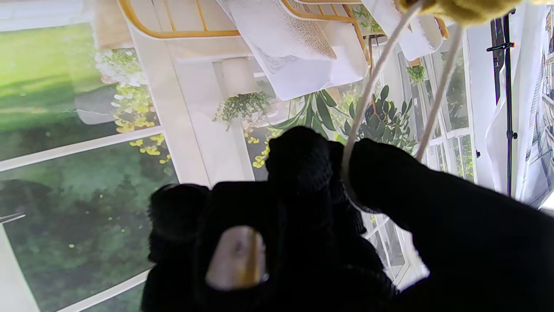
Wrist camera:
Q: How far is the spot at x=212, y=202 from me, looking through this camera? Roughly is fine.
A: Around 0.07 meters
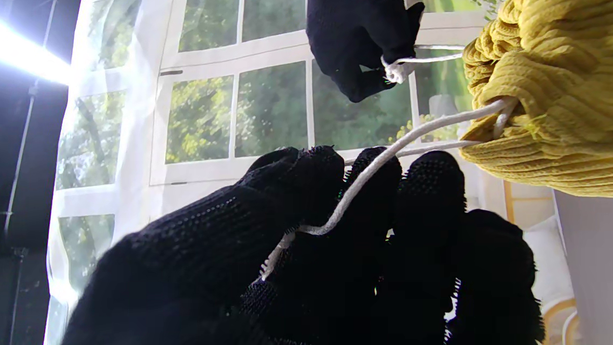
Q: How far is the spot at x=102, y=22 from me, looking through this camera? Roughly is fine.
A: Around 0.81 meters
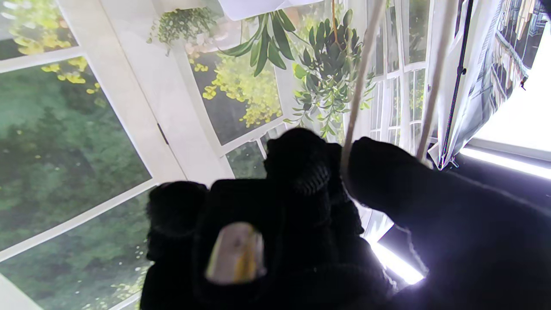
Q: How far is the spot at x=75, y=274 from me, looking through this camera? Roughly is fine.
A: Around 0.36 meters
